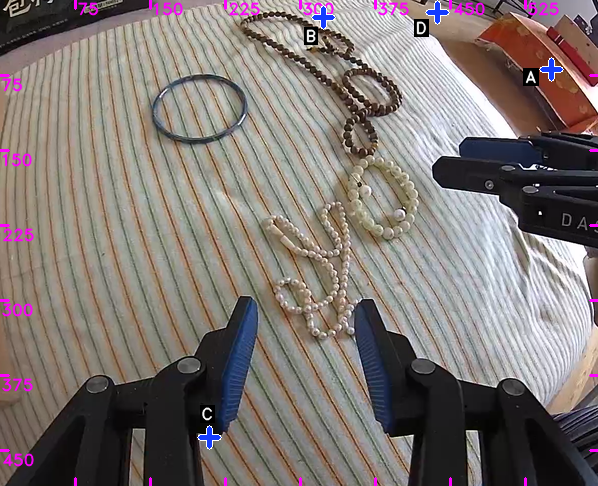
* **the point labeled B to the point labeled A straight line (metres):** 1.39
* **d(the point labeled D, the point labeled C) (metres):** 1.95
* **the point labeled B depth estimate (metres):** 0.29
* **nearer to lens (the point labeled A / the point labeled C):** point labeled C
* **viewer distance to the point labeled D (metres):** 1.25
